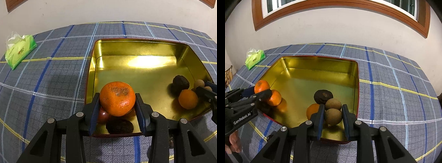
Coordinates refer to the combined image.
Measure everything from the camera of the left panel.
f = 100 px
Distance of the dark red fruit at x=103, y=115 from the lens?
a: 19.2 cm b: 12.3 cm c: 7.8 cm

b

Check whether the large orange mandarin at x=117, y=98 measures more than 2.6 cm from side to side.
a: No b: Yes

b

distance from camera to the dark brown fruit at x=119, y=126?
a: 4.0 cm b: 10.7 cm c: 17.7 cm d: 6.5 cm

b

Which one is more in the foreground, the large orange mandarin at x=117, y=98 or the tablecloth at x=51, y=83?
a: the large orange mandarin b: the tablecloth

a

